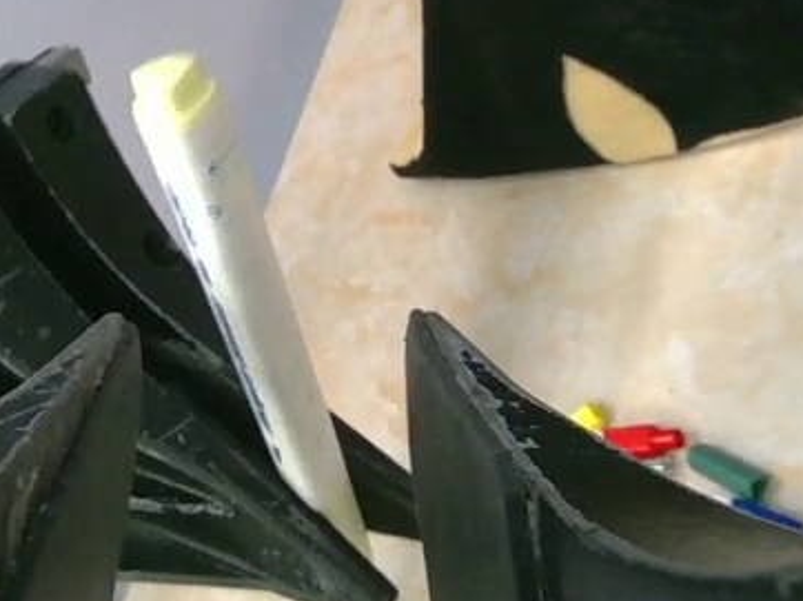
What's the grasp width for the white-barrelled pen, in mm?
12

